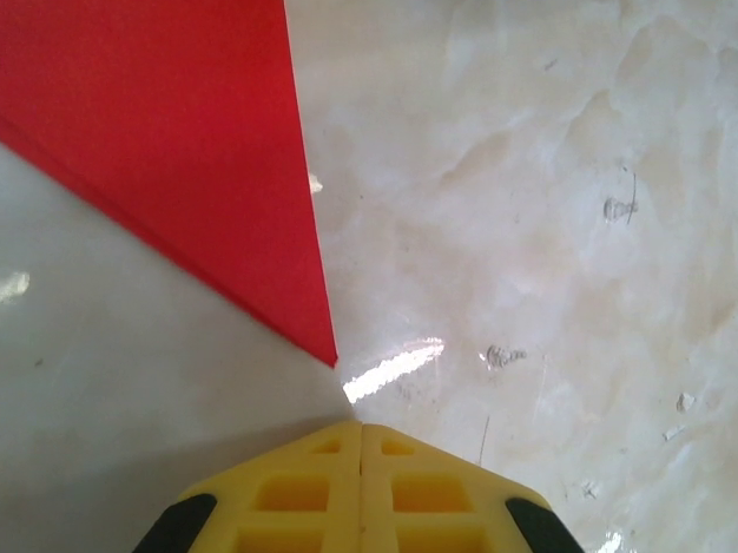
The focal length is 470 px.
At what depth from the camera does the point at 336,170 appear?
0.088m

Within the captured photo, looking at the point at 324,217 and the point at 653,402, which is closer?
the point at 324,217

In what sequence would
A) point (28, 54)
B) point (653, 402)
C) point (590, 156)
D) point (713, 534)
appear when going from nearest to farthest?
point (28, 54) → point (590, 156) → point (653, 402) → point (713, 534)

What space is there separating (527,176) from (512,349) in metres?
0.041

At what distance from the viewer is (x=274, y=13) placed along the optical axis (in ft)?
0.261

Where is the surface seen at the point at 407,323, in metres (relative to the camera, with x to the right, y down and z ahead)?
(0.008, 0.010, 0.098)

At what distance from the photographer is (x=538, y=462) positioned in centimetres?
12.0

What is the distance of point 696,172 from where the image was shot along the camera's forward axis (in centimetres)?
14.1

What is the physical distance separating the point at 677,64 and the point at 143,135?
14.2 cm

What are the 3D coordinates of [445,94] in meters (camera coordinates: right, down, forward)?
(0.016, -0.038, 0.098)

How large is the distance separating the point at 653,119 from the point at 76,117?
0.456ft

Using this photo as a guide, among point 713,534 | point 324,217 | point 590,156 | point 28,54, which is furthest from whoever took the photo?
point 713,534

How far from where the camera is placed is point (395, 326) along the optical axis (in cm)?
9.7

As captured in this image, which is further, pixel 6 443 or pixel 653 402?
pixel 653 402

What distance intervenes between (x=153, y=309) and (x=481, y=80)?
0.267 ft

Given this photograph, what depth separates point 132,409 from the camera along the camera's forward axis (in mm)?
75

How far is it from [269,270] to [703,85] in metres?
0.141

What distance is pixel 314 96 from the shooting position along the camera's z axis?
0.085m

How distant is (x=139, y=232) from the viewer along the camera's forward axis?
0.240 ft

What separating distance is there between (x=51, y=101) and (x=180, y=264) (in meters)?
0.030

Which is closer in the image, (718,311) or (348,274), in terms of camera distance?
(348,274)

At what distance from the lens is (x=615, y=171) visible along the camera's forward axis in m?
0.124

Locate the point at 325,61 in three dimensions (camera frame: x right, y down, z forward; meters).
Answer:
(-0.008, -0.040, 0.085)
